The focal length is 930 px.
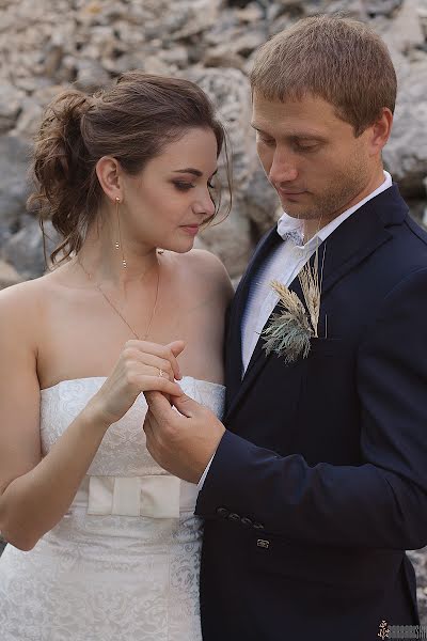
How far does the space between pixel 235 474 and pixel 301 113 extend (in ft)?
3.08

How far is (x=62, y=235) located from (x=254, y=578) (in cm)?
147

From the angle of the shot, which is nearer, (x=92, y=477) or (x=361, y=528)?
(x=361, y=528)

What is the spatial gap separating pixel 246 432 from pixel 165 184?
2.76ft

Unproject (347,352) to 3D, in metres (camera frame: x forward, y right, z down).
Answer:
(2.39, 0.34, 0.08)

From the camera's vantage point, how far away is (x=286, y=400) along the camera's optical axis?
253 centimetres

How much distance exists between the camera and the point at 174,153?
2.95 meters

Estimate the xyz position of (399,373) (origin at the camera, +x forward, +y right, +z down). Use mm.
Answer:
(2277, 455, 129)

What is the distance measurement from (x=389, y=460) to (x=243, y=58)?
5.76 meters

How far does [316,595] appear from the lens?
8.48 ft

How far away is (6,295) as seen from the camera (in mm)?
3016

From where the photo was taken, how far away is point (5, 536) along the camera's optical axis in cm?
290

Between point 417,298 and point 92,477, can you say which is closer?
point 417,298

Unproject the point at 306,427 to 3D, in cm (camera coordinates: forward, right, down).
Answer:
(252, 25, 29)

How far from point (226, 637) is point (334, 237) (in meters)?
1.22

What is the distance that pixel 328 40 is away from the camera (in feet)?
8.02

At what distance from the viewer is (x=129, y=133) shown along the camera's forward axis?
3.01 m

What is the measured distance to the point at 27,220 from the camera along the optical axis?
7.52m

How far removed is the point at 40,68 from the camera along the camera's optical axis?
830cm

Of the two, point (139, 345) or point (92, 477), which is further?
point (92, 477)

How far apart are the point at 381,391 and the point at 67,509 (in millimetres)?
1065
